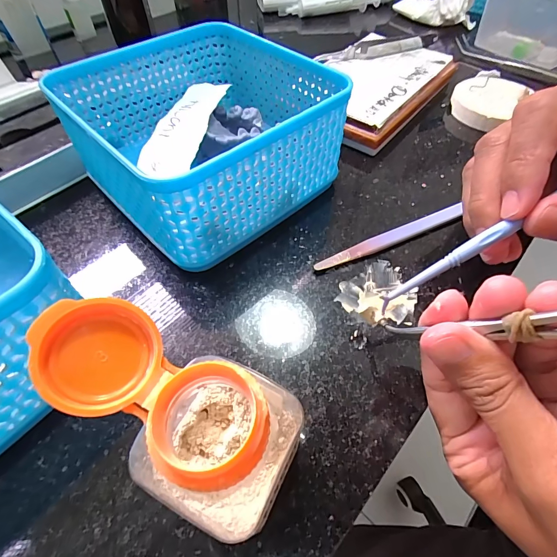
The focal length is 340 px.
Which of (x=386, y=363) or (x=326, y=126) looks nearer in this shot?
(x=386, y=363)

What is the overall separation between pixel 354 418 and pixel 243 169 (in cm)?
12.2

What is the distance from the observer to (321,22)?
422 mm

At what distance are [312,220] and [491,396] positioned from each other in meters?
0.14

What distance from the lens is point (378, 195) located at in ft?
0.74

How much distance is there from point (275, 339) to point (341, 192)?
116 mm

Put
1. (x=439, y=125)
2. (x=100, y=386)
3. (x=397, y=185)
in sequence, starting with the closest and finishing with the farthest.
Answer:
(x=100, y=386), (x=397, y=185), (x=439, y=125)

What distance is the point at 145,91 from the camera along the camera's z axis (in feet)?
0.76

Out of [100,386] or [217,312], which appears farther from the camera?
[217,312]

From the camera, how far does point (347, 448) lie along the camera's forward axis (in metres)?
0.14

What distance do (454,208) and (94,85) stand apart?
0.24m

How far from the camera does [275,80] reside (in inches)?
8.90

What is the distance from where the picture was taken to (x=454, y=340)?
0.367 ft

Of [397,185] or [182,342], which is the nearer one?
[182,342]

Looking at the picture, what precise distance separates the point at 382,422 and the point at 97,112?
9.61 inches

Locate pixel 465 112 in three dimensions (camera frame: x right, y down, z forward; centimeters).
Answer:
(14.9, -13.3, 27.0)

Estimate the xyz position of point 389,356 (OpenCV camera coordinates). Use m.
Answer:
(0.053, 0.037, 0.159)

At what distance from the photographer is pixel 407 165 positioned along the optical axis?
0.24 meters

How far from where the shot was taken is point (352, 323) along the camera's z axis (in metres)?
0.17

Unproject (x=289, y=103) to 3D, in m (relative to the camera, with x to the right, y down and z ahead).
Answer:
(0.007, -0.119, 0.229)

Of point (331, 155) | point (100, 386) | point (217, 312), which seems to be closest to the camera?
point (100, 386)

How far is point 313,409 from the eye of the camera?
0.477 ft

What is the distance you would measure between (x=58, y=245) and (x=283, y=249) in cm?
13.3
